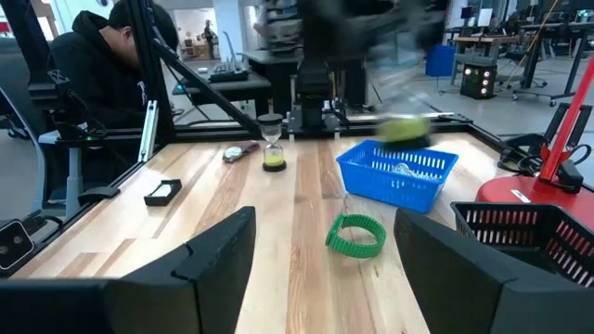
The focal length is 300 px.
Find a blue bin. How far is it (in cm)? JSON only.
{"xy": [394, 191], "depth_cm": 42.9}
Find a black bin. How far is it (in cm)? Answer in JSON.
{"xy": [531, 231], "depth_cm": 33.5}
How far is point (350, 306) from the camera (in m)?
0.284
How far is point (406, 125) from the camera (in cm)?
22.9
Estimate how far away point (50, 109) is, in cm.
69.0
